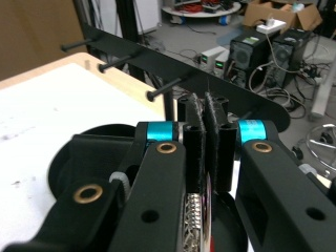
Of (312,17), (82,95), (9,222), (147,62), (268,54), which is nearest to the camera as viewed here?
(147,62)

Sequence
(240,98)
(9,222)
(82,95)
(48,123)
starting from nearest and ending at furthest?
(240,98) < (9,222) < (48,123) < (82,95)

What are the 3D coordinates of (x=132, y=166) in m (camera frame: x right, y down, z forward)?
(-0.012, 0.014, 0.081)

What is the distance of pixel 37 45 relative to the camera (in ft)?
5.626

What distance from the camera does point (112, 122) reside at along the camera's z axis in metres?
0.439

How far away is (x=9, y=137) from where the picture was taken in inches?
16.71

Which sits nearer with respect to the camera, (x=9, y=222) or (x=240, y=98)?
(x=240, y=98)

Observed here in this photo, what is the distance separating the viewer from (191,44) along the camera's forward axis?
2.254m

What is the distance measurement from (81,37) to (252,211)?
2123mm

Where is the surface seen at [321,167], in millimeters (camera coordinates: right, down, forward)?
(753, 204, 1070)

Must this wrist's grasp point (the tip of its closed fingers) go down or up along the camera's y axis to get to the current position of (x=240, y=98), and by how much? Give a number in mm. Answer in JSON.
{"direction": "up", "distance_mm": 29}

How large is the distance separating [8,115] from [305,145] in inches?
50.67

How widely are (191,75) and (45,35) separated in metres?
1.891

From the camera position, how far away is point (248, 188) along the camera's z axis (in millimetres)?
76

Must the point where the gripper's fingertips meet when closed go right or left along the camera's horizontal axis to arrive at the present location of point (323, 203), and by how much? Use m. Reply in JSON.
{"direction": "right", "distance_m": 0.021}

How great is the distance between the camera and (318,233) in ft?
0.147

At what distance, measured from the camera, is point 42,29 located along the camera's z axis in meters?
1.694

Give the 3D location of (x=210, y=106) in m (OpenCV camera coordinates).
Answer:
(0.020, -0.009, 0.103)

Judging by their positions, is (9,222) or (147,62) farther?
(9,222)

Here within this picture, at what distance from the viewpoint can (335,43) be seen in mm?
2074

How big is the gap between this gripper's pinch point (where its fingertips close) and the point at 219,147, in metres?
0.024

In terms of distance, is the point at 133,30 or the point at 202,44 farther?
the point at 202,44

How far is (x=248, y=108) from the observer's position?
0.166 meters

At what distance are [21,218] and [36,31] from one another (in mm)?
1748

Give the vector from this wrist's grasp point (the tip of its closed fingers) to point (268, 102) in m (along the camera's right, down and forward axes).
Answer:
(0.054, -0.025, 0.043)

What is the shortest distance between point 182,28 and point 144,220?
2827 mm

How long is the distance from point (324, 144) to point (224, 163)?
1.261 m
